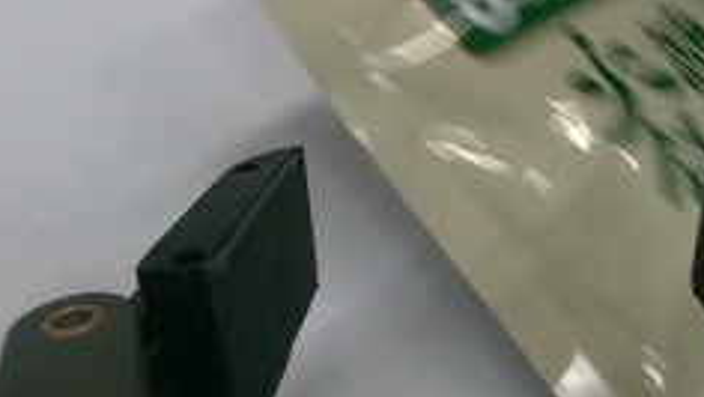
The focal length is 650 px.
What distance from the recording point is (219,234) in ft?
0.266

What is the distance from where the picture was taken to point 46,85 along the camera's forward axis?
165 millimetres

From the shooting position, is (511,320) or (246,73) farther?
(246,73)

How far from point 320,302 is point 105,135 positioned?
6.4cm

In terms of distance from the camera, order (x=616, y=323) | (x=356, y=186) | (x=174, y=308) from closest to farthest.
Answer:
(x=174, y=308), (x=616, y=323), (x=356, y=186)

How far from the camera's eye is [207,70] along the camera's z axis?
16.8 cm

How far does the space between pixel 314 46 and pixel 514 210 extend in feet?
0.171

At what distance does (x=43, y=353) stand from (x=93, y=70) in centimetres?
11.1

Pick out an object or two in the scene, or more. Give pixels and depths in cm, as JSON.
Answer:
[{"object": "pouch", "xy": [607, 198], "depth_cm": 13.4}]

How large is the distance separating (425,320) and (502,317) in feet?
0.054

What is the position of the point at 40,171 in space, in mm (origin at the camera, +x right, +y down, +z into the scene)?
(-66, -6, 152)

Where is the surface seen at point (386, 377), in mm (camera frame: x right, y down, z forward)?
(7, 35, 126)

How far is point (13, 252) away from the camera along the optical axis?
0.141 m

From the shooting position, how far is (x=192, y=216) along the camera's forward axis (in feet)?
0.286

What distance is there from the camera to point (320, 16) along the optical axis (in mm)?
133

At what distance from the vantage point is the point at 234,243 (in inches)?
3.14

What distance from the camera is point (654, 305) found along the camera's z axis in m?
0.123

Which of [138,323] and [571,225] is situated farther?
[571,225]
